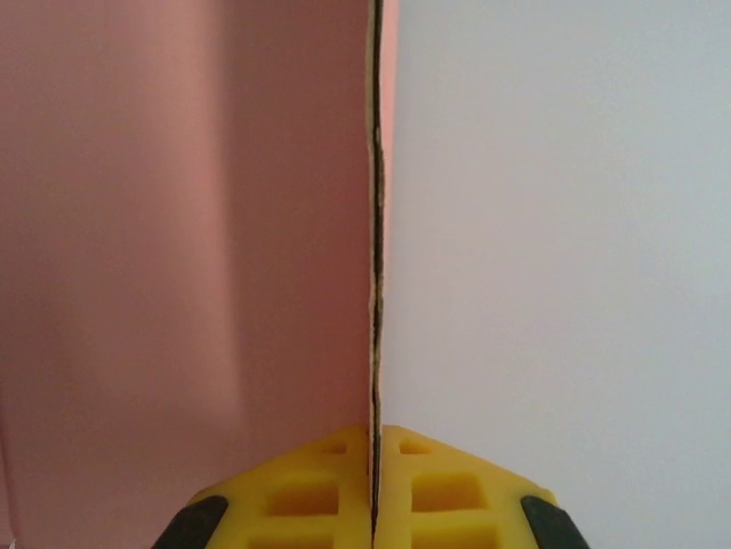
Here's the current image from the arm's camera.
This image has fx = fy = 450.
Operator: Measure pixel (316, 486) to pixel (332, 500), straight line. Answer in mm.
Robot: Straight line: 3 mm.
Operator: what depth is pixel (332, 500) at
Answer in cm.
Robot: Pixel (332, 500) sits about 7.0 cm away.
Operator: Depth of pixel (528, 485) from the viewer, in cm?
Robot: About 6.6 cm from the camera.
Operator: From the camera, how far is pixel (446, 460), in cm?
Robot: About 7.3 cm from the camera.
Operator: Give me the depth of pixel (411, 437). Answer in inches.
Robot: Estimated at 3.3 in.
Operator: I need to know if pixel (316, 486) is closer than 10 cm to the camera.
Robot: Yep
